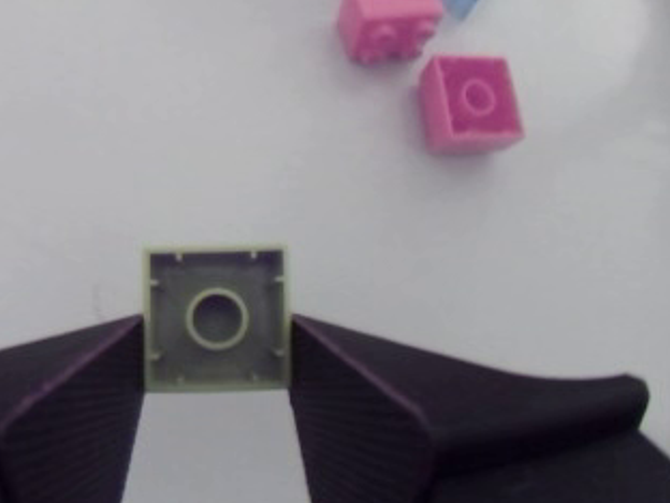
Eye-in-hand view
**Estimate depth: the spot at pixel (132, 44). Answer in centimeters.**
16.5cm

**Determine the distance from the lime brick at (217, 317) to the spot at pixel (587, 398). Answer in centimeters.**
7.2cm

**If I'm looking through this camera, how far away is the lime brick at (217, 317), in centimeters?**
9.7cm

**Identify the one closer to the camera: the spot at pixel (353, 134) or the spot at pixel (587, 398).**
The spot at pixel (587, 398)

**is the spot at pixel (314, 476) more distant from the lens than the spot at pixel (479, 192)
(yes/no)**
No

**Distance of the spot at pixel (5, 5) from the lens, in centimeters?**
15.7cm

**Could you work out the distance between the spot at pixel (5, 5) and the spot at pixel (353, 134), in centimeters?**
16.3cm

